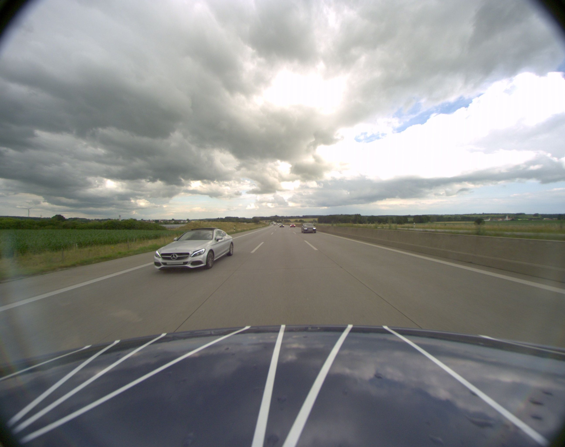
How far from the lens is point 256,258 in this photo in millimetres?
9537

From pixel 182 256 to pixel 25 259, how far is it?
20.8m

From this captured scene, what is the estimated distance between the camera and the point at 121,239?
95.2 ft

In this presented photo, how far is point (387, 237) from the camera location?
12.1 metres

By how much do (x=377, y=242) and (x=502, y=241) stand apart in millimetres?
7192

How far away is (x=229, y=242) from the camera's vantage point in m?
9.67

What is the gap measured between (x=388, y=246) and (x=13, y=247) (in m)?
30.7

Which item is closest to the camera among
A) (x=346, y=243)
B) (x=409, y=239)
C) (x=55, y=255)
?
(x=409, y=239)

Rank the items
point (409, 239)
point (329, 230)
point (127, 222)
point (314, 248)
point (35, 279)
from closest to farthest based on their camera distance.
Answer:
point (35, 279)
point (409, 239)
point (314, 248)
point (329, 230)
point (127, 222)

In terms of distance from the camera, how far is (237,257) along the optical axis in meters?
10.0

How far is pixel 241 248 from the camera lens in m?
13.4

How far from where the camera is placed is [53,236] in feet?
96.4

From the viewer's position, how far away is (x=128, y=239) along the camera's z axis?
88.2 ft

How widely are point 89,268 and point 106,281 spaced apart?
11.0ft

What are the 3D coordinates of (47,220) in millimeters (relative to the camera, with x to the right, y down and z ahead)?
(-73122, -1461, 61385)

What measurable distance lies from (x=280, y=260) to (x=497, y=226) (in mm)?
34949

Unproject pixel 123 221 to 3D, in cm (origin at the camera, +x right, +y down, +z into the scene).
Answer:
(-5163, -140, 6413)

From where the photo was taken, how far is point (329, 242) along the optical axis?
15.8 m

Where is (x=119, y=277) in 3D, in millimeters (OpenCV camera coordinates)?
(-5602, 1747, 6764)

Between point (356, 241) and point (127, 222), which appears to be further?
point (127, 222)

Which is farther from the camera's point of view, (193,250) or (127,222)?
(127,222)

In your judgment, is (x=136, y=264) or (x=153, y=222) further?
(x=153, y=222)

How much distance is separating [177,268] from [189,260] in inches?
18.2
